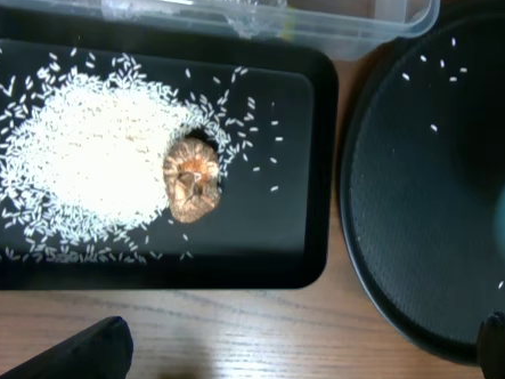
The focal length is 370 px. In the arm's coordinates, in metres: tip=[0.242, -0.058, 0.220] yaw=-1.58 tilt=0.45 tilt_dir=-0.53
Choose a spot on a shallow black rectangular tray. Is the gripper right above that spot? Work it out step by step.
Shallow black rectangular tray: pixel (259, 241)
Where the gripper would land: (243, 224)
Gap right in the picture ≈ 0.013 m
Gap up in the picture ≈ -0.015 m
Picture right, in the arm's axes = (cos(yaw), sin(yaw)) = (cos(-1.58), sin(-1.58)) = (-0.009, -1.000)
Picture up, in the arm's axes = (-sin(yaw), cos(yaw)) = (1.000, -0.009)
Move = gap right · picture right + gap up · picture up = 0.013 · (-0.009, -1.000) + (-0.015) · (1.000, -0.009) = (-0.015, -0.013) m
Target = tip + move = (0.242, -0.058) + (-0.015, -0.013) = (0.227, -0.071) m
Distance to move = √((-0.015)² + (-0.013)²) = 0.01985 m
Lined up (within 0.02 m)? 0.01985 < 0.02, so yes
